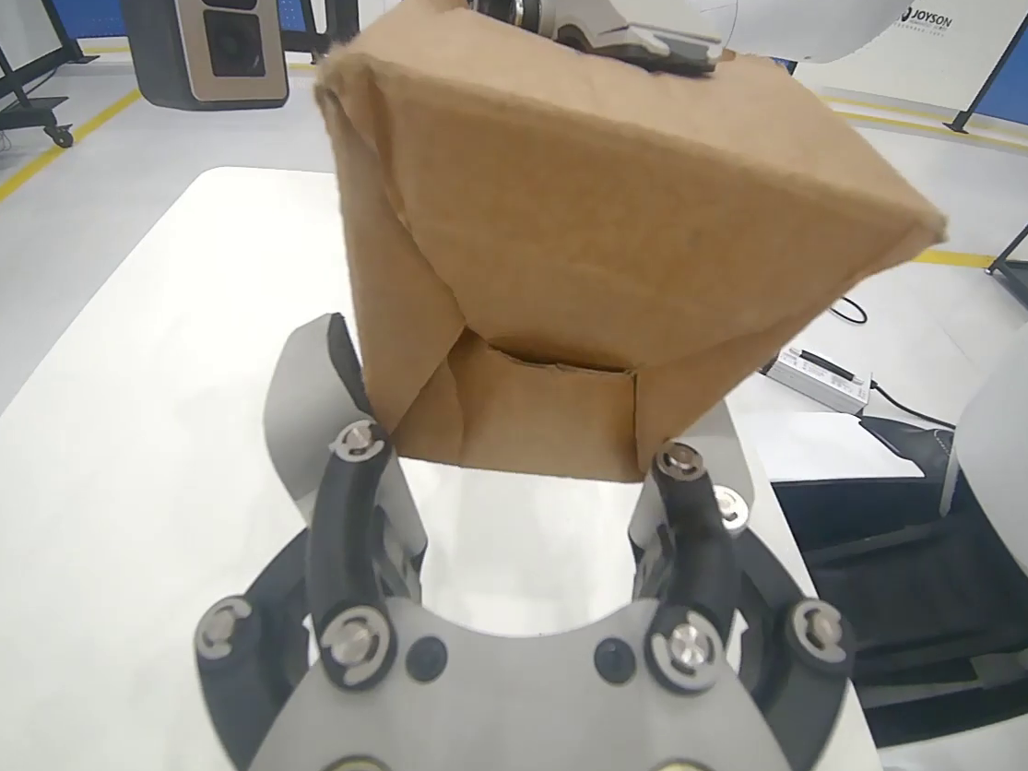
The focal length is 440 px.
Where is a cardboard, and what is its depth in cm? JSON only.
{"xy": [578, 244], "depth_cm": 6.1}
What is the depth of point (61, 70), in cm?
233.0
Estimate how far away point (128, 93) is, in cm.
212.7
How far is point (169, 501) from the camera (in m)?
0.280
